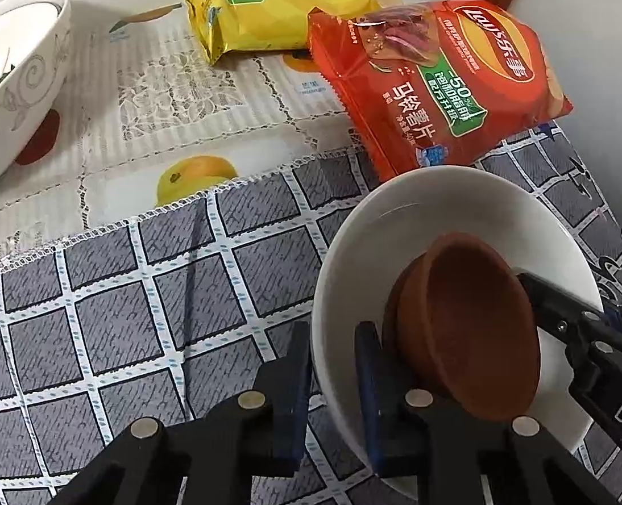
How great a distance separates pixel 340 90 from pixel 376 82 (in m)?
0.020

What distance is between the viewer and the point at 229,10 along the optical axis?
0.560 ft

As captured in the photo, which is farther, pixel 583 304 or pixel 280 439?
pixel 583 304

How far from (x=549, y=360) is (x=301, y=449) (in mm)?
122

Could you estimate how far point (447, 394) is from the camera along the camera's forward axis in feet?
0.282

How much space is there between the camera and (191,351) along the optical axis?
0.447 feet

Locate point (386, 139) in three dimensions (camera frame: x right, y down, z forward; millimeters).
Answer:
(35, -53, 155)

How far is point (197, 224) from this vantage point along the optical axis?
154 millimetres

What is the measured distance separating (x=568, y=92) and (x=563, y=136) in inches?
6.00

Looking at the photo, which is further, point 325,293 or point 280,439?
point 325,293

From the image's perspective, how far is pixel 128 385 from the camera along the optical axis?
0.127m

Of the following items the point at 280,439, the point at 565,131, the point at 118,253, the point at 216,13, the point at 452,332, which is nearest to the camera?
the point at 280,439

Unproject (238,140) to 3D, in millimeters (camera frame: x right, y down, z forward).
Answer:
(-40, -61, 181)

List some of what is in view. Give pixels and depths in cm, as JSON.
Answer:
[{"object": "brown clay dish", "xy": [474, 333], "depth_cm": 12.0}, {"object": "yellow chip bag", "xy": [281, 1], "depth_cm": 18.2}, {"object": "red chip bag", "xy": [439, 82], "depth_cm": 15.4}]

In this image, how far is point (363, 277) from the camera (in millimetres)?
114

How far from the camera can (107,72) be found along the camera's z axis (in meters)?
0.197

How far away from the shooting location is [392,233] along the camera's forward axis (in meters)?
0.121

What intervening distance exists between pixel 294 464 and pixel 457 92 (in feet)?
0.576
